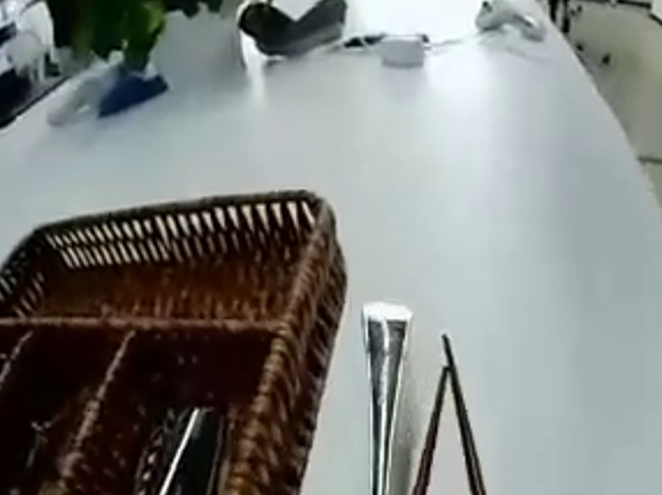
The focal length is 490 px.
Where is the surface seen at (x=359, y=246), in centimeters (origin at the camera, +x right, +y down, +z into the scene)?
(1.9, -0.1, 31.4)

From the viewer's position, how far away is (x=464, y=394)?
0.703 ft

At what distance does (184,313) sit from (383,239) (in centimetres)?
13.4

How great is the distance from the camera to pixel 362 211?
0.344 meters

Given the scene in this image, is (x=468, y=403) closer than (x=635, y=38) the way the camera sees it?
Yes

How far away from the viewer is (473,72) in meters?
0.542

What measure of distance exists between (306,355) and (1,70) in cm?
534.3

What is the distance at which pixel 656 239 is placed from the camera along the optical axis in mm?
273

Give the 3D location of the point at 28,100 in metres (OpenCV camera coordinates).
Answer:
(-1.125, -0.602, 1.518)

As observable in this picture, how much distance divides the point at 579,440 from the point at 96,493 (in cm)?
21.9

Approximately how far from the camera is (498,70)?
54.2 cm

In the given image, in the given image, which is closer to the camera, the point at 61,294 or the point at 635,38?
the point at 61,294

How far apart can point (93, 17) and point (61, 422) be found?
56.4 cm

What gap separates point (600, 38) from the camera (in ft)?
9.799

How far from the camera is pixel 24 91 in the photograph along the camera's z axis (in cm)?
160.7

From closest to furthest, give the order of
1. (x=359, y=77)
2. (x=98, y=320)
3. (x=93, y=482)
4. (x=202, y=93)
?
(x=93, y=482) < (x=98, y=320) < (x=359, y=77) < (x=202, y=93)

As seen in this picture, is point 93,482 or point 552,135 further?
point 552,135

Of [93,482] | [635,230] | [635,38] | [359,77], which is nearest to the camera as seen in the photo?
[93,482]

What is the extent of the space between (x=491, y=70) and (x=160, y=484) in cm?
54.5

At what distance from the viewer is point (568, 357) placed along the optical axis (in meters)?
0.218

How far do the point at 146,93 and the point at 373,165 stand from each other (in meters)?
0.490

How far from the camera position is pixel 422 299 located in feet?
0.876

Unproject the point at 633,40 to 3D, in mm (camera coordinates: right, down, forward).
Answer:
(2195, -1709, 2959)
